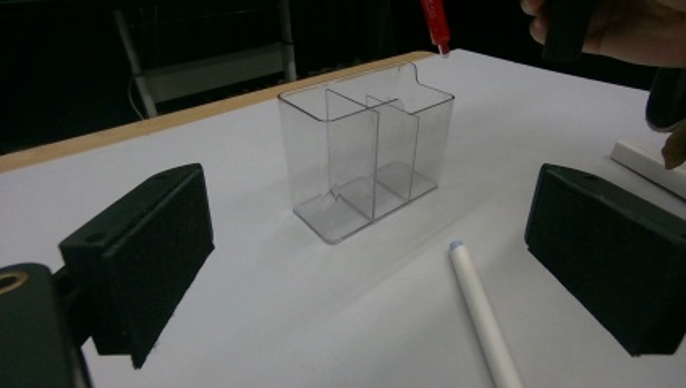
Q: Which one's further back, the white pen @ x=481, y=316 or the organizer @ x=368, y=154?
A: The organizer, it's more distant.
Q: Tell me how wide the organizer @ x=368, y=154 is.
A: That'd be about 13.3 cm.
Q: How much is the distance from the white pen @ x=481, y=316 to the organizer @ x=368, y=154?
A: Close to 12.5 cm.
